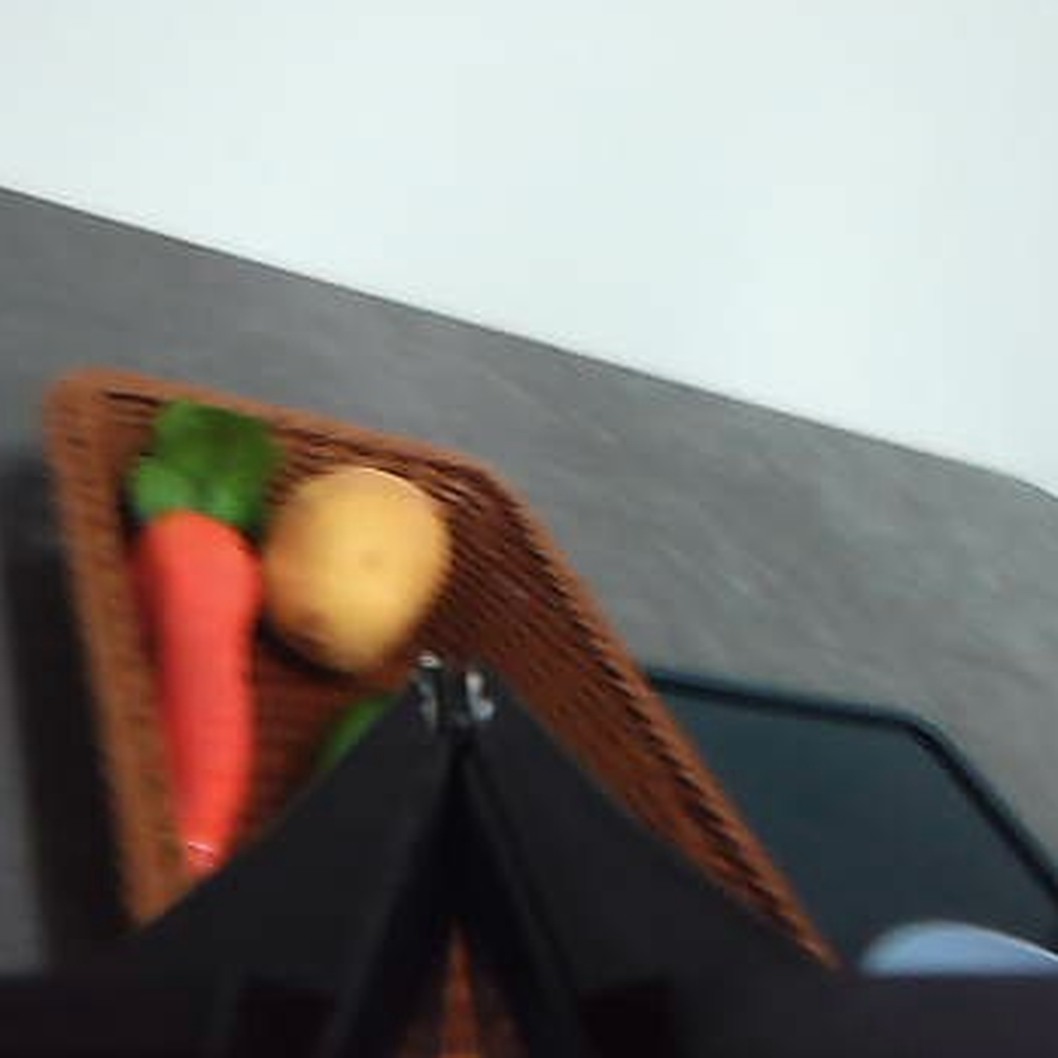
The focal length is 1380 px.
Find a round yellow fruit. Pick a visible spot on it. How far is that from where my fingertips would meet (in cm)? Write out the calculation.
Where the fingertips would meet: pixel (453, 709), depth ≈ 13.3 cm
Round yellow fruit: pixel (360, 542), depth ≈ 46.1 cm
Forward = object depth - fingertip depth = 46.1 - 13.3 = 32.8 cm
Right of the fingertips ≈ -3.1 cm
Down from the fingertips ≈ 1.1 cm
Straight-line distance = sqrt(forward^2 + right^2 + down^2) = sqrt(32.8^2 + (-3.1)^2 + 1.1^2) = 33.0 cm
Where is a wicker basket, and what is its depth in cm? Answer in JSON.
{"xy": [515, 609], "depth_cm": 51.6}
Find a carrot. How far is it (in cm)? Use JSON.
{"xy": [199, 579], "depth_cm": 43.3}
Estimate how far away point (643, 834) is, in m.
0.10
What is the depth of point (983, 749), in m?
0.71
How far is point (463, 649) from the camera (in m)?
0.52
